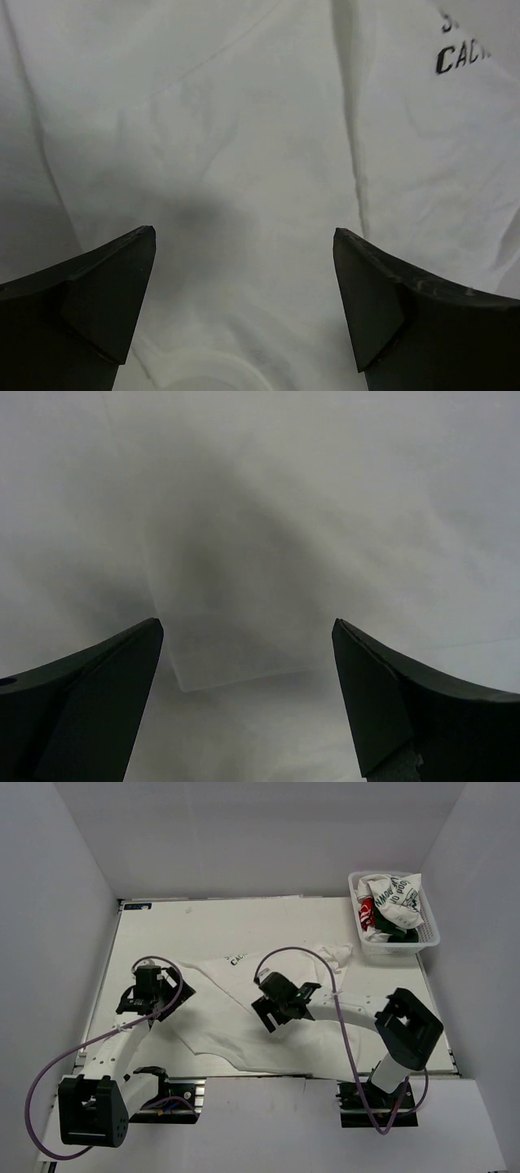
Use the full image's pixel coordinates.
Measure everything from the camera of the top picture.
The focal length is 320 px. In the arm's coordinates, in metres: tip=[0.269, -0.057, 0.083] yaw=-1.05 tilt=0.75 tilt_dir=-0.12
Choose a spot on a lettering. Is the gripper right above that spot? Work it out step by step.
Lettering: at (463, 59)
Where the gripper would land: (193, 196)
Offset right in the image ≈ 0.253 m
Offset up in the image ≈ 0.095 m
Image right, in the arm's axes = (cos(yaw), sin(yaw)) = (cos(-1.05), sin(-1.05)) = (0.498, -0.867)
Image up, in the arm's axes = (-sin(yaw), cos(yaw)) = (0.867, 0.498)
Move = offset right × image right + offset up × image up = 0.253 × (0.498, -0.867) + 0.095 × (0.867, 0.498) = (0.208, -0.172) m
New position = tip + move = (0.269, -0.057) + (0.208, -0.172) = (0.477, -0.229) m
Distance to move = √(0.208² + (-0.172)²) = 0.270 m
Lined up (within 0.02 m)? 0.270 ≥ 0.02, so no
